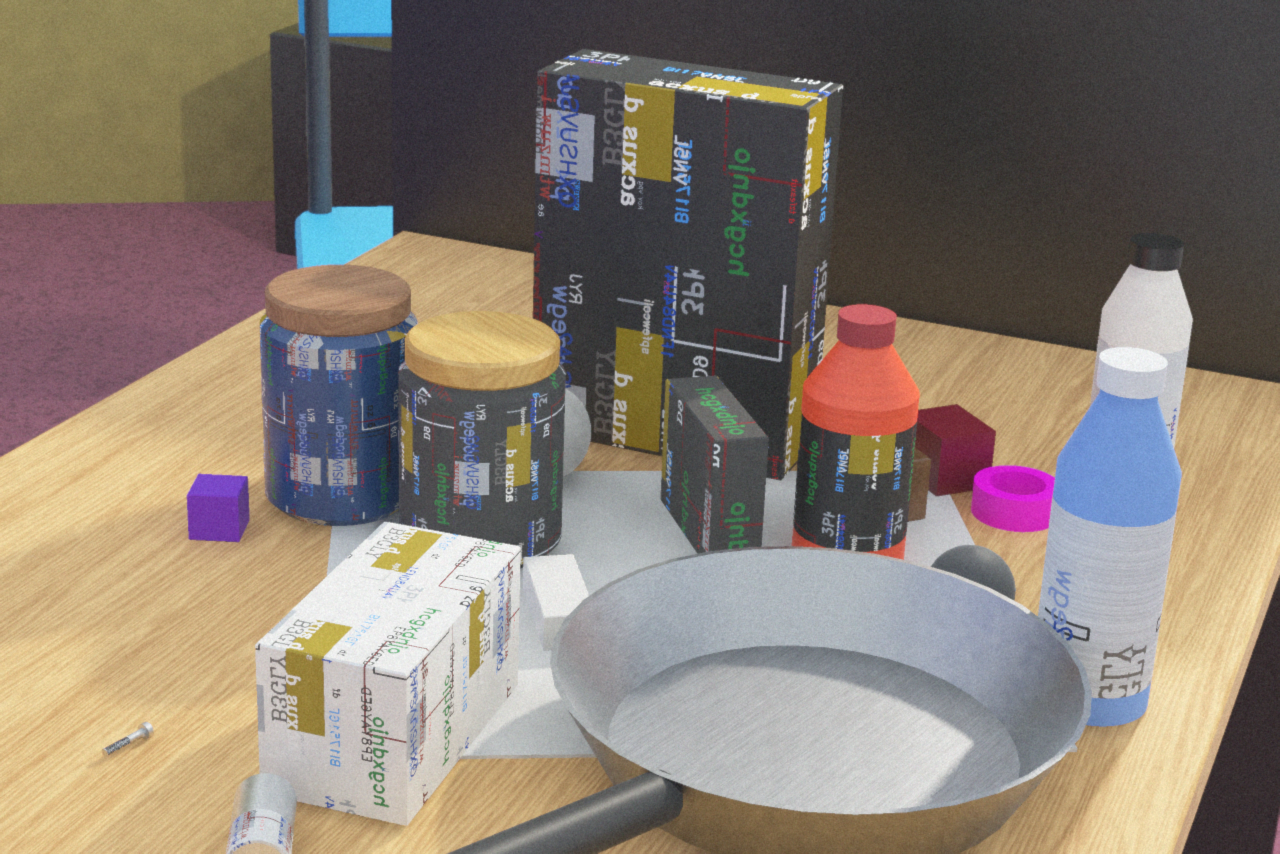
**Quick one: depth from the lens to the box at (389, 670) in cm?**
90.3 centimetres.

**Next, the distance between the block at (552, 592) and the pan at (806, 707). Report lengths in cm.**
14.6 centimetres.

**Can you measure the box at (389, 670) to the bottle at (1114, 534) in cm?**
33.2 centimetres.

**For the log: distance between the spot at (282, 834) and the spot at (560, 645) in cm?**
16.3 centimetres.

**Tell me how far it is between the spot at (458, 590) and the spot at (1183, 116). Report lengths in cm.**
67.9 centimetres.

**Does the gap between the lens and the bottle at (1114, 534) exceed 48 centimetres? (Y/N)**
Y.

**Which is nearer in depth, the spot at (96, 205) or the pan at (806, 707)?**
The pan at (806, 707).

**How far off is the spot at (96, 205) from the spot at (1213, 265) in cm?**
300.7 centimetres.

